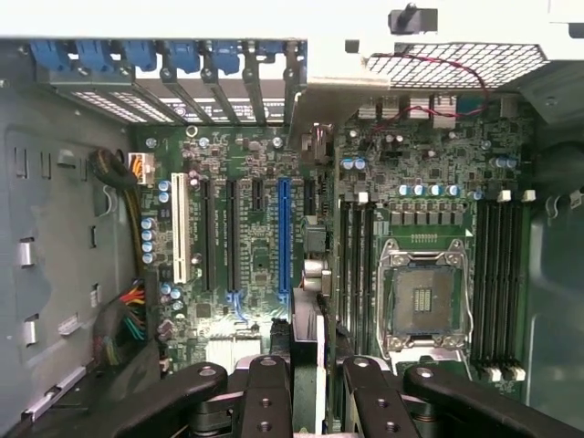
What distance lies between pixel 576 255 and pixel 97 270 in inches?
13.19

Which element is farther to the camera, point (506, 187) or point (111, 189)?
point (506, 187)

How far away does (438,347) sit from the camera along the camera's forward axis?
0.30 m

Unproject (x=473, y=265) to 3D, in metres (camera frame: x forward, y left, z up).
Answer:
(0.300, -0.153, -0.036)

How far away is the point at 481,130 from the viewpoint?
0.29 metres

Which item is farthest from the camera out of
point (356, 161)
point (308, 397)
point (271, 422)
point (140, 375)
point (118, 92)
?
point (356, 161)

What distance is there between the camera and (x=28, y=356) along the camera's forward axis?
171mm

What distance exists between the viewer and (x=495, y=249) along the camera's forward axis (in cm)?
29.6

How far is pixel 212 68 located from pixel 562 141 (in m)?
0.25

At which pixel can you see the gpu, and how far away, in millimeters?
[312,341], 121 millimeters

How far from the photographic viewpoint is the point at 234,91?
19.9cm

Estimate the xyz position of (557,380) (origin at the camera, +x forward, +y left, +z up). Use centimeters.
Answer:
(27.3, -20.4, -12.1)

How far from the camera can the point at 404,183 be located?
29.3 cm

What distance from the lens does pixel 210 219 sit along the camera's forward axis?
0.936ft

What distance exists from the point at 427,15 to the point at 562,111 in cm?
15.1

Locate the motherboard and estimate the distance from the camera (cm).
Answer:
[256, 183], 28.2 cm

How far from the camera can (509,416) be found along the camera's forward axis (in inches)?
3.16

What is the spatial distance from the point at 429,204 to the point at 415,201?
1.2 cm

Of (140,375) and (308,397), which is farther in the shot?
(140,375)
